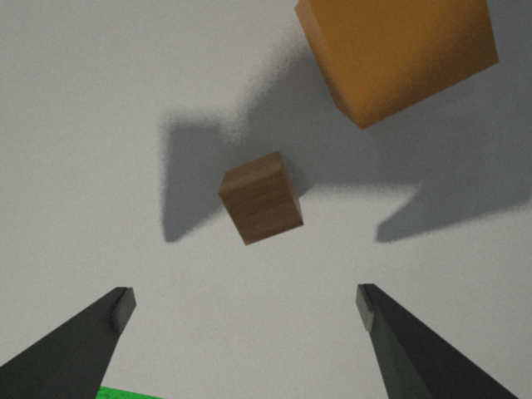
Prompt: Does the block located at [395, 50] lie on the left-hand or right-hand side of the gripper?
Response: Right.

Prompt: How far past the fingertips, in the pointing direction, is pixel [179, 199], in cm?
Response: 3.1 cm.

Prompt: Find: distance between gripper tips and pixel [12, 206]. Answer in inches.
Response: 5.1 in.

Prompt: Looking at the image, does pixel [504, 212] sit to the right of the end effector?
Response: Yes.

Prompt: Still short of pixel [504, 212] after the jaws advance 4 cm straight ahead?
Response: No.

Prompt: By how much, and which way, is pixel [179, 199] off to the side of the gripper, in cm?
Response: 3.5 cm left.

